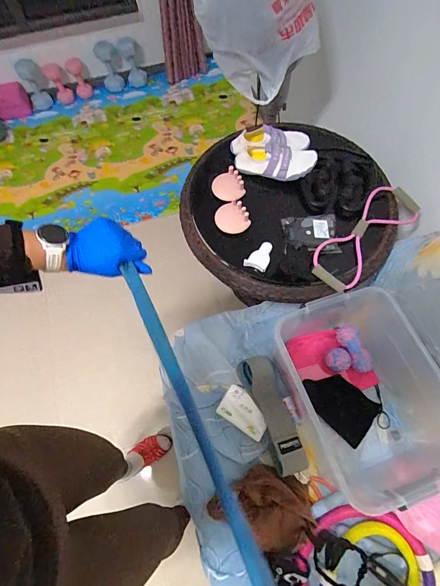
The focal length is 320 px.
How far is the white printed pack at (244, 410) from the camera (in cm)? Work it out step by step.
Endpoints: (223, 396), (266, 428)
Real size ≈ 15.3 cm
Size in the image = √((266 - 223)² + (428 - 396)²) = 54 px
Distance from the camera = focal length · real size / size in the image = 320 · 15.3 / 54 = 90.7 cm
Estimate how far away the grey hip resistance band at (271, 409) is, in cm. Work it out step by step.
Endpoints: (254, 357), (297, 473)
Real size ≈ 34.4 cm
Size in the image = √((297 - 254)² + (473 - 357)²) = 124 px
Distance from the camera = focal length · real size / size in the image = 320 · 34.4 / 124 = 88.8 cm
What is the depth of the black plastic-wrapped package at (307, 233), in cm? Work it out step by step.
Endpoints: (282, 230), (336, 230)
Real size ≈ 15.0 cm
Size in the image = 336 - 282 = 54 px
Distance from the camera = focal length · real size / size in the image = 320 · 15.0 / 54 = 88.9 cm
